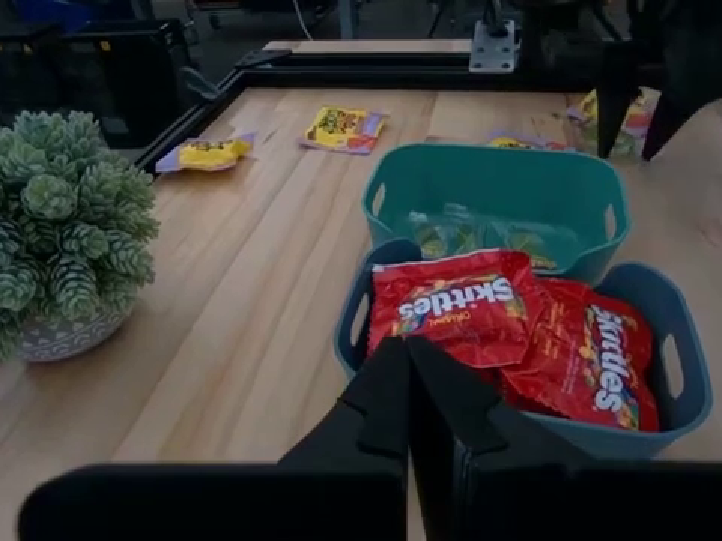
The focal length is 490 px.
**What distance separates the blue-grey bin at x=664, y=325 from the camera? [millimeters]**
~234 millimetres

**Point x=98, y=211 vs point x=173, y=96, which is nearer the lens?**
point x=98, y=211

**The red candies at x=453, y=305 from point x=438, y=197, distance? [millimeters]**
~155 millimetres

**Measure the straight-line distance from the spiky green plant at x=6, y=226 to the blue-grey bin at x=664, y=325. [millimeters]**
~316 millimetres

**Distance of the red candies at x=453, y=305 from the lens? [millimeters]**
~232 millimetres

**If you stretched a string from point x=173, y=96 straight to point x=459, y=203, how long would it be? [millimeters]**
~2180 millimetres

